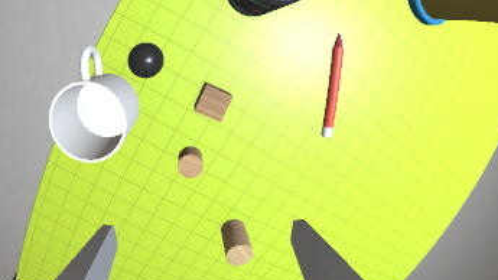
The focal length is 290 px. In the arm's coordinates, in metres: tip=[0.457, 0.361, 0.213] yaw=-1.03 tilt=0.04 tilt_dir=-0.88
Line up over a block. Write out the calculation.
Block: at (212, 101)
Going straight down, the gripper lands at: (191, 98)
Error right in the picture ≈ 0.024 m
Error up in the picture ≈ 0.002 m
Picture right, in the arm's axes = (cos(yaw), sin(yaw)) = (cos(-1.03), sin(-1.03)) = (0.515, -0.857)
Picture up, in the arm's axes = (-sin(yaw), cos(yaw)) = (0.857, 0.515)
Move = error right · picture right + error up · picture up = 0.024 · (0.515, -0.857) + 0.002 · (0.857, 0.515) = (0.014, -0.020) m
Goal = tip + move = (0.457, 0.361) + (0.014, -0.020) = (0.471, 0.341) m
Length of the move = √(0.014² + (-0.020)²) = 0.024 m
Lined up before the move (within 0.02 m)? 0.024 ≥ 0.02, so no
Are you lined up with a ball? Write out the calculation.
Ball: at (146, 59)
Going straight down, the gripper lands at: (191, 98)
Error right in the picture ≈ -0.049 m
Error up in the picture ≈ 0.054 m
Picture right, in the arm's axes = (cos(yaw), sin(yaw)) = (cos(-1.03), sin(-1.03)) = (0.515, -0.857)
Picture up, in the arm's axes = (-sin(yaw), cos(yaw)) = (0.857, 0.515)
Move = error right · picture right + error up · picture up = -0.049 · (0.515, -0.857) + 0.054 · (0.857, 0.515) = (0.021, 0.070) m
Goal = tip + move = (0.457, 0.361) + (0.021, 0.070) = (0.478, 0.431) m
Length of the move = √(0.021² + 0.070²) = 0.073 m
Lined up (within 0.02 m)? 0.073 ≥ 0.02, so no
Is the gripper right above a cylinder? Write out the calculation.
Cylinder: at (189, 162)
Going straight down, the gripper lands at: (191, 98)
Error right in the picture ≈ -0.006 m
Error up in the picture ≈ -0.074 m
Picture right, in the arm's axes = (cos(yaw), sin(yaw)) = (cos(-1.03), sin(-1.03)) = (0.515, -0.857)
Picture up, in the arm's axes = (-sin(yaw), cos(yaw)) = (0.857, 0.515)
Move = error right · picture right + error up · picture up = -0.006 · (0.515, -0.857) + (-0.074) · (0.857, 0.515) = (-0.067, -0.033) m
Goal = tip + move = (0.457, 0.361) + (-0.067, -0.033) = (0.390, 0.328) m
Length of the move = √((-0.067)² + (-0.033)²) = 0.075 m
Lined up (within 0.02 m)? 0.075 ≥ 0.02, so no
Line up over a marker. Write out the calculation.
Marker: at (332, 87)
Going straight down, the gripper lands at: (191, 98)
Error right in the picture ≈ 0.187 m
Error up in the picture ≈ 0.017 m
Picture right, in the arm's axes = (cos(yaw), sin(yaw)) = (cos(-1.03), sin(-1.03)) = (0.515, -0.857)
Picture up, in the arm's axes = (-sin(yaw), cos(yaw)) = (0.857, 0.515)
Move = error right · picture right + error up · picture up = 0.187 · (0.515, -0.857) + 0.017 · (0.857, 0.515) = (0.111, -0.152) m
Goal = tip + move = (0.457, 0.361) + (0.111, -0.152) = (0.568, 0.209) m
Length of the move = √(0.111² + (-0.152)²) = 0.188 m
Lined up before the move (within 0.02 m)? 0.188 ≥ 0.02, so no
